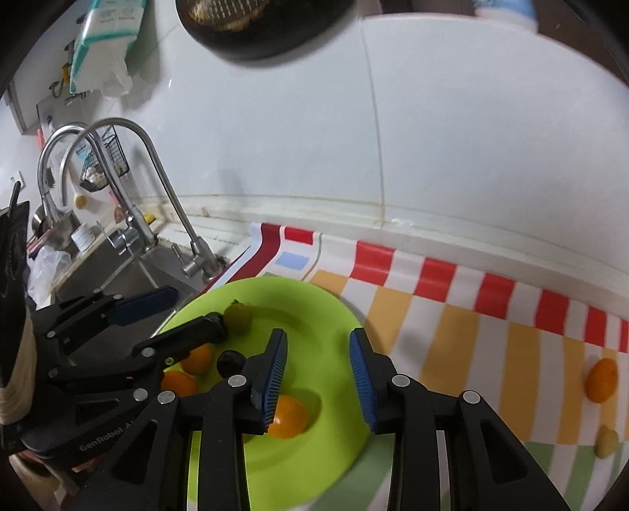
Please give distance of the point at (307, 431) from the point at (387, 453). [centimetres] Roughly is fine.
6
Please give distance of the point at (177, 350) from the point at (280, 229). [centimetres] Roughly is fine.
21
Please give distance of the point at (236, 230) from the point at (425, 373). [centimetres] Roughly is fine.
33
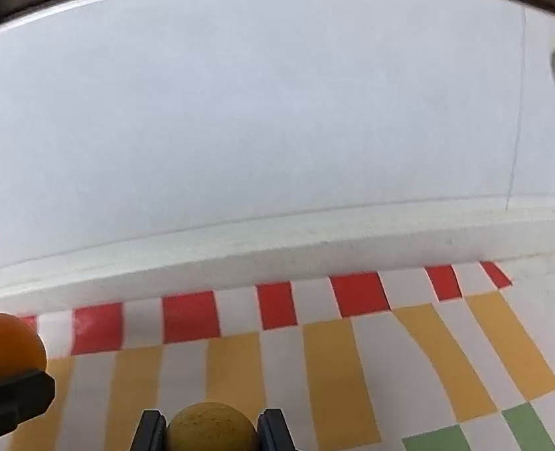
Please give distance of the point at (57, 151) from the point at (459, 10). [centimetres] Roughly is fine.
32
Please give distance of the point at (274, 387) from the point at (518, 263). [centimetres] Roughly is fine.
27
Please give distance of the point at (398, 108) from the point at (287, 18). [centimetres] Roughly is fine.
11
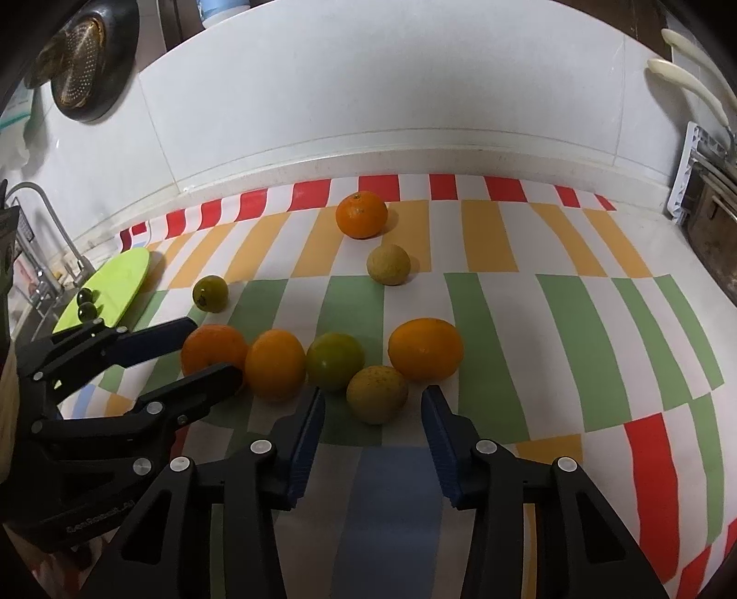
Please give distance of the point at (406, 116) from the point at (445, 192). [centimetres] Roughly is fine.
9
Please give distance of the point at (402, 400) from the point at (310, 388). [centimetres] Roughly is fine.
4
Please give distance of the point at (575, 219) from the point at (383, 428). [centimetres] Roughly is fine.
27
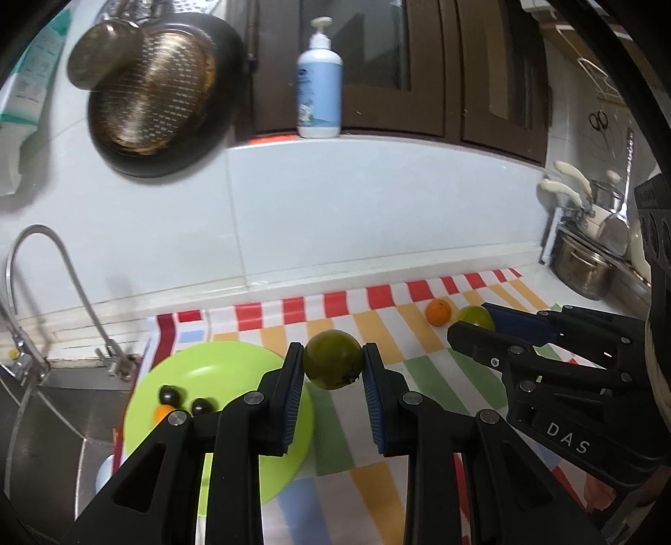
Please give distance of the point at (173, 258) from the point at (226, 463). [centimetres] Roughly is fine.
35
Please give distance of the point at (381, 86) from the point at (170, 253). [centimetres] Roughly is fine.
43
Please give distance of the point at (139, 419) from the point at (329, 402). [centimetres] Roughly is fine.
23
